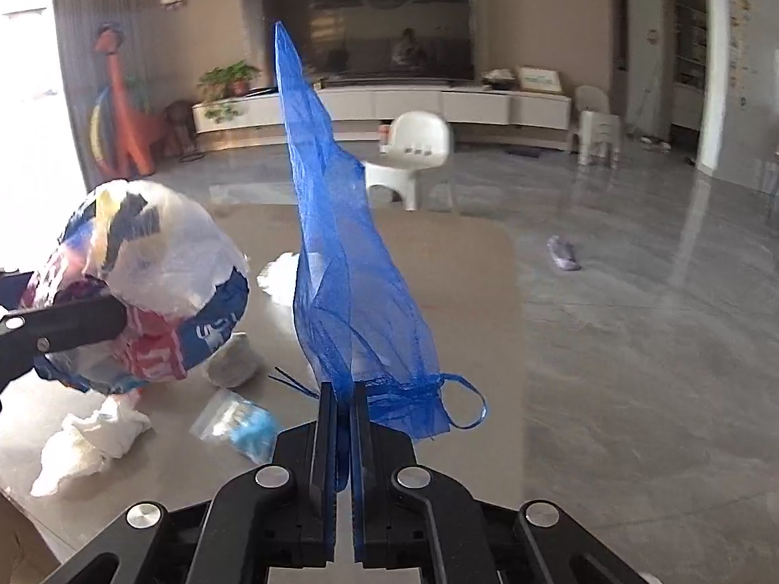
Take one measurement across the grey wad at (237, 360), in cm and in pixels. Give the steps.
Physical size ≈ 5.3 cm
Edges: (209, 380), (254, 349)
Apparent size = √((254 − 209)² + (380 − 349)²) = 55 px
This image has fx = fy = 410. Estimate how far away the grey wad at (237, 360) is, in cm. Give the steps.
Distance = focal length × physical size ÷ apparent size = 410 × 5.3 ÷ 55 = 39.5 cm
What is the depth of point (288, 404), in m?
0.345
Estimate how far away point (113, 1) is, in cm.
208.9
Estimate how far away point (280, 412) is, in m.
0.338
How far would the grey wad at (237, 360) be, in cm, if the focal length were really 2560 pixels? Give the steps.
Distance = focal length × physical size ÷ apparent size = 2560 × 5.3 ÷ 55 = 246.7 cm
